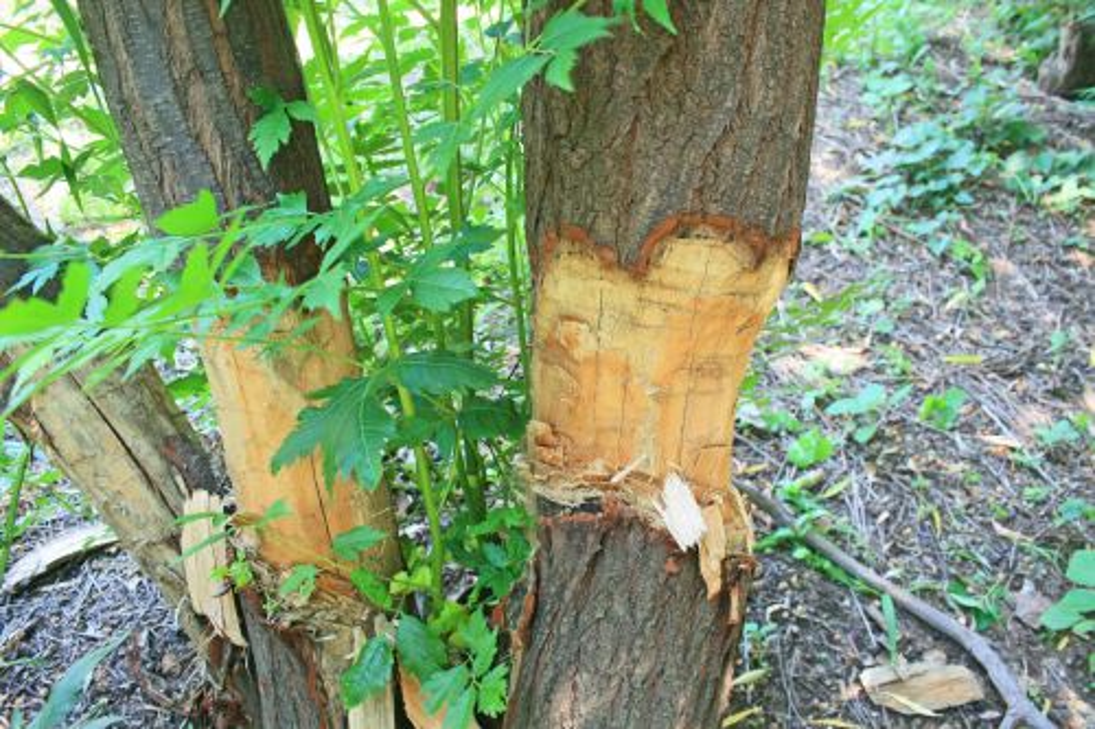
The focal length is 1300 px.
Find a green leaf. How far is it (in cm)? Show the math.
Location: (342, 434)
Endpoints: (270, 465), (390, 414)
Apparent size = √((390 - 270)² + (465 - 414)²) = 130 px
True size ≈ 8.4 cm
Depth = focal length · true size / apparent size = 1300 · 8.4 / 130 = 84.0 cm
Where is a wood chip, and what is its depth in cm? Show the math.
Location: (204, 568)
Endpoints: (193, 493), (233, 642)
Apparent size = √((233 - 193)² + (642 - 493)²) = 154 px
True size ≈ 12.3 cm
Depth = focal length · true size / apparent size = 1300 · 12.3 / 154 = 103.8 cm
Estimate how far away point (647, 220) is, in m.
0.844
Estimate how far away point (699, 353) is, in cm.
89.5
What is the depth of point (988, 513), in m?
1.385
